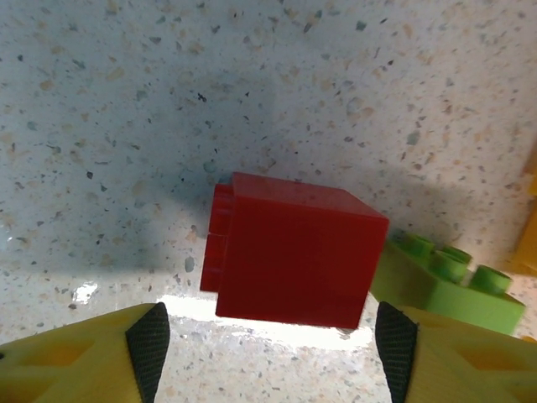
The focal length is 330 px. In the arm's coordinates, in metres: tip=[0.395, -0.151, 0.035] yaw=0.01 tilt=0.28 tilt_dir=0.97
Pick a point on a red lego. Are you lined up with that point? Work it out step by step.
Red lego: at (294, 252)
Spot straight below the gripper: (262, 284)
Gap right in the picture ~ 0.003 m
Gap up in the picture ~ 0.025 m
Picture right, in the arm's axes = (cos(yaw), sin(yaw)) = (cos(0.01), sin(0.01)) = (1.000, 0.010)
Picture up, in the arm's axes = (-sin(yaw), cos(yaw)) = (-0.010, 1.000)
Move = gap right * picture right + gap up * picture up = 0.003 * (1.000, 0.010) + 0.025 * (-0.010, 1.000) = (0.003, 0.025) m
Goal = tip + move = (0.395, -0.151) + (0.003, 0.025) = (0.398, -0.126) m
Length of the move = sqrt(0.003**2 + 0.025**2) = 0.025 m
Lined up (within 0.02 m)? 0.025 >= 0.02, so no
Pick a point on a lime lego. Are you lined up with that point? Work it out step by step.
Lime lego: at (440, 281)
Spot straight below the gripper: (262, 284)
Gap right in the picture ~ 0.044 m
Gap up in the picture ~ 0.015 m
Picture right, in the arm's axes = (cos(yaw), sin(yaw)) = (cos(0.01), sin(0.01)) = (1.000, 0.010)
Picture up, in the arm's axes = (-sin(yaw), cos(yaw)) = (-0.010, 1.000)
Move = gap right * picture right + gap up * picture up = 0.044 * (1.000, 0.010) + 0.015 * (-0.010, 1.000) = (0.044, 0.015) m
Goal = tip + move = (0.395, -0.151) + (0.044, 0.015) = (0.439, -0.136) m
Length of the move = sqrt(0.044**2 + 0.015**2) = 0.046 m
Lined up (within 0.02 m)? 0.046 >= 0.02, so no
